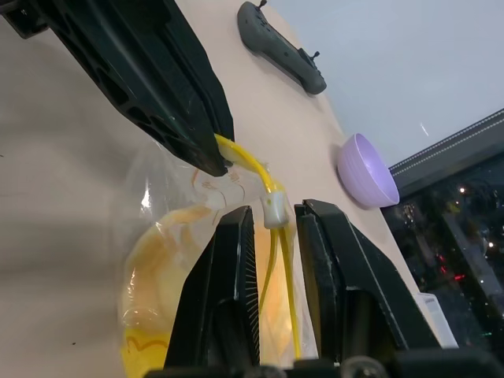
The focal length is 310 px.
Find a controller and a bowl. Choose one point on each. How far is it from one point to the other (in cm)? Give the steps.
Controller: pixel (260, 35), depth ≈ 44.3 cm
Bowl: pixel (366, 179), depth ≈ 45.5 cm
Difference in the image plane ≈ 26.0 cm
Depth difference = 45.5 - 44.3 = 1.2 cm
Total distance = √(difference in the image plane² + depth difference²) = √(26.0² + 1.2²) = 26.0 cm
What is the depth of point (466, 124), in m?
0.680
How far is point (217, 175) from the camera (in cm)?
12.4
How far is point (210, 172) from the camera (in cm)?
12.3
